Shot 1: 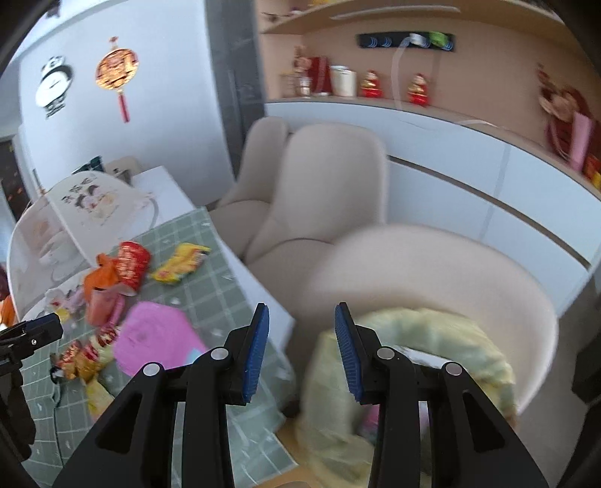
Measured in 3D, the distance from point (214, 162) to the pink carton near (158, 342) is 220 centimetres.
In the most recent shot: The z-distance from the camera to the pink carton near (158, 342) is 17 centimetres.
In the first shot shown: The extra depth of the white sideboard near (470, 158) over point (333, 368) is 32 centimetres.
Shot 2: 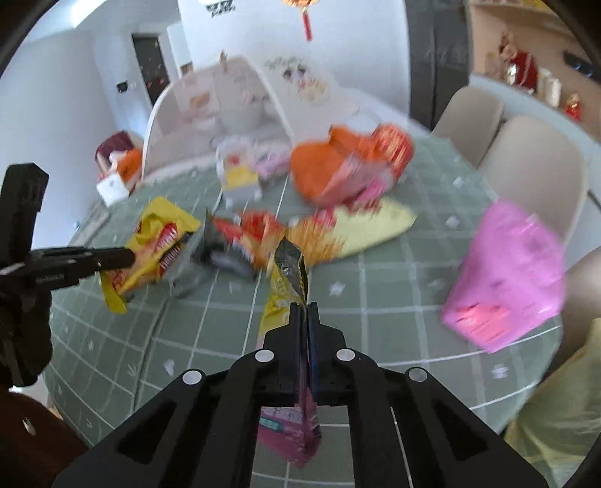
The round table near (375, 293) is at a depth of 20 centimetres.
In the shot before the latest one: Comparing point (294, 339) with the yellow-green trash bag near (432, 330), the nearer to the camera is the yellow-green trash bag near (432, 330).
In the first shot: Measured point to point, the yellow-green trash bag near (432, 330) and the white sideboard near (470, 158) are 59 centimetres apart.
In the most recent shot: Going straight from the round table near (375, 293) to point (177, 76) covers 472 centimetres.
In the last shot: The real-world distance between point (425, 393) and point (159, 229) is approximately 23 centimetres.
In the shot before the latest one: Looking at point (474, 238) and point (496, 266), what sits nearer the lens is point (496, 266).
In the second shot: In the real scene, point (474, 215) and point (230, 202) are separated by 35 centimetres, point to point.
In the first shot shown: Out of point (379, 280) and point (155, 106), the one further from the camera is point (155, 106).
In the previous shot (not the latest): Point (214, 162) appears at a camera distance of 202 centimetres.
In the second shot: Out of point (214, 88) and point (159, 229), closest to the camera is point (159, 229).
